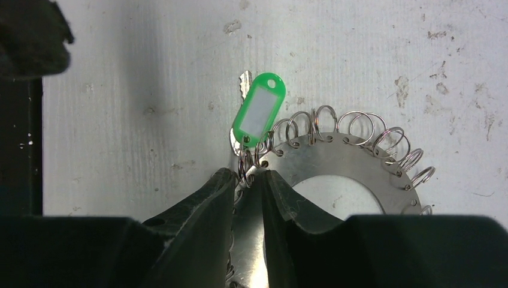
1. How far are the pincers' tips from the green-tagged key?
~3.6 cm
